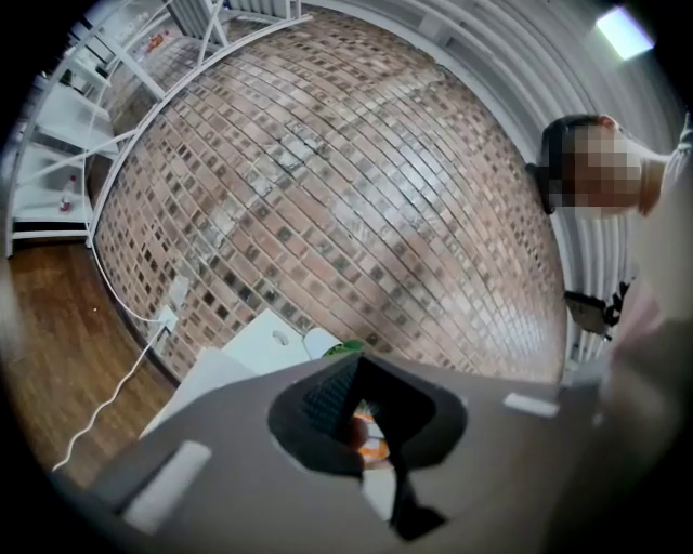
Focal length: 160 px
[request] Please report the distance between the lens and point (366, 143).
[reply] 47.4 cm
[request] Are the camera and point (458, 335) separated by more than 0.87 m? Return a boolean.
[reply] false
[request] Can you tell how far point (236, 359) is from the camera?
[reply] 26.3 cm
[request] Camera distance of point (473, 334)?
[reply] 64.0 cm
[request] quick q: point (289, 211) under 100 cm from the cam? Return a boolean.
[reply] true
